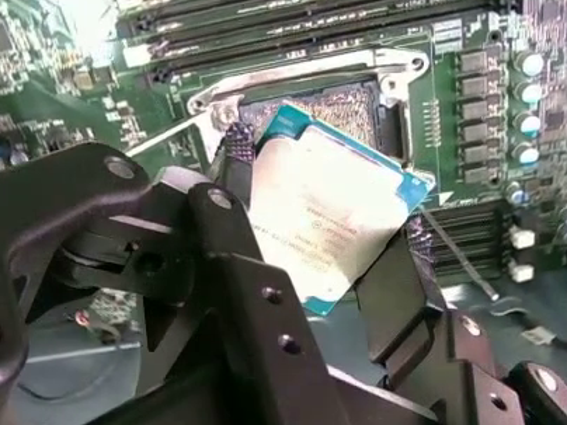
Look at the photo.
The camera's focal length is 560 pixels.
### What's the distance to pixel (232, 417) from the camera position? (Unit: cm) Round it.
7 cm

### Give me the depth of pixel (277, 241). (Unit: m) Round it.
0.15 m

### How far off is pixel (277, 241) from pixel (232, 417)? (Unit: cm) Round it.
8 cm

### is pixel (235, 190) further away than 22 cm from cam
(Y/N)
N

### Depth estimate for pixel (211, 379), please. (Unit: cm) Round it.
7 cm

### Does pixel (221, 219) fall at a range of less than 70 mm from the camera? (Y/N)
N

